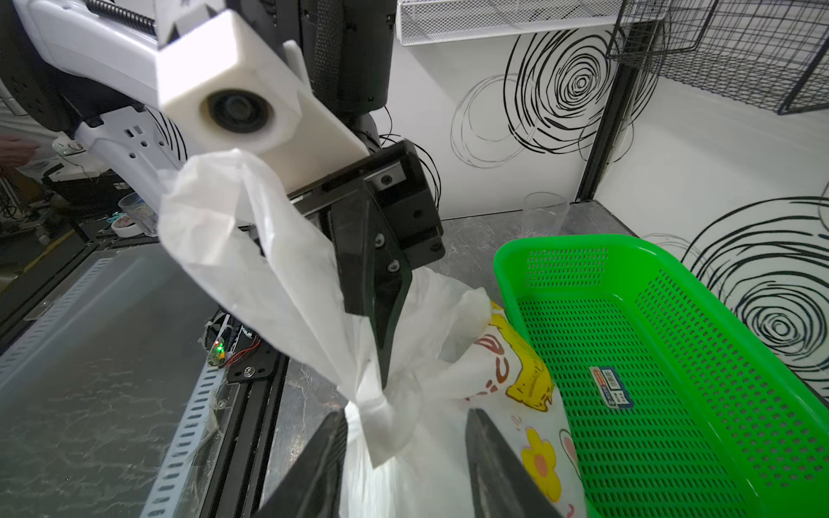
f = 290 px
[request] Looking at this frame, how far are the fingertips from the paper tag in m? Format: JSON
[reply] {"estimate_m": 0.419}
